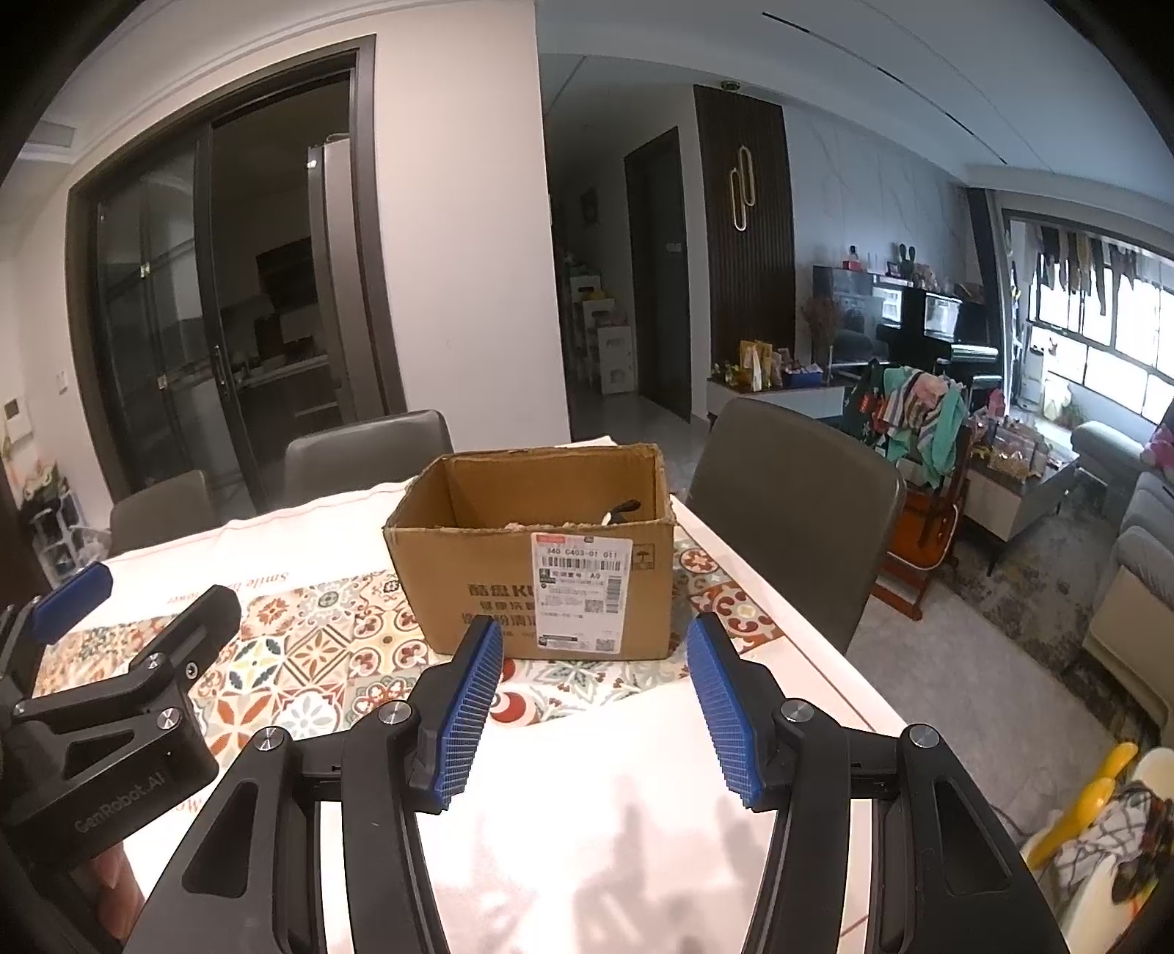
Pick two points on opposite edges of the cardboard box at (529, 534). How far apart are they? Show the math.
Actual size ≈ 20.3 cm
Edge pixels: (529, 450), (529, 657)
Apparent size = 657 - 450 = 207 px
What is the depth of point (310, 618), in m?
0.46
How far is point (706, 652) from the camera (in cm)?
10.4
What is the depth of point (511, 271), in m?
1.39
